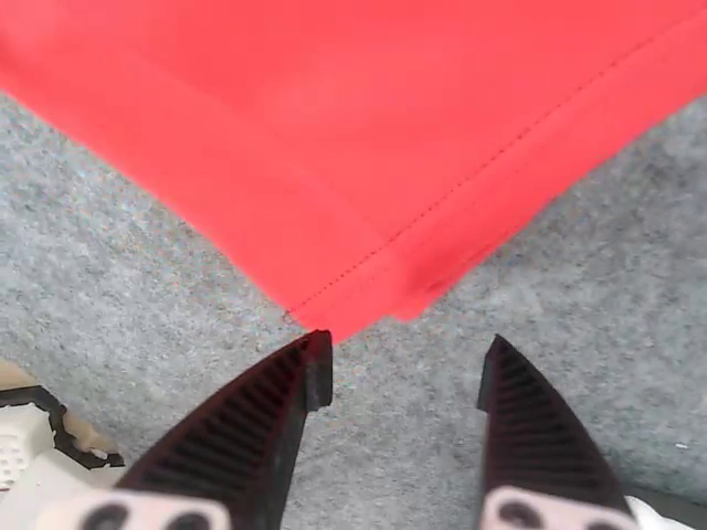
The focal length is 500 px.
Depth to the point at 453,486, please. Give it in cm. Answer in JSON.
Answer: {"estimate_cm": 21.8}
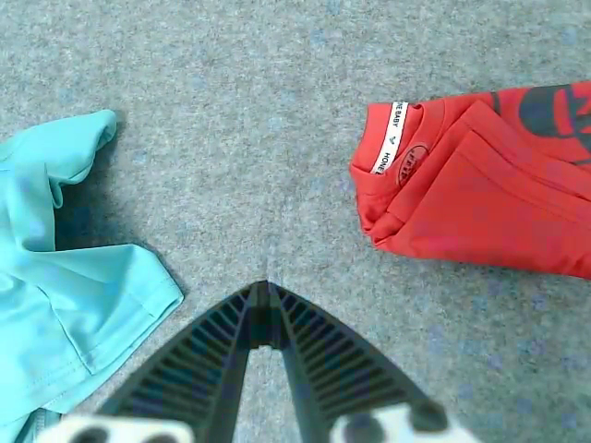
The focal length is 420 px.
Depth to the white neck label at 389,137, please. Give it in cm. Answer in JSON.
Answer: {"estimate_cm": 27.7}
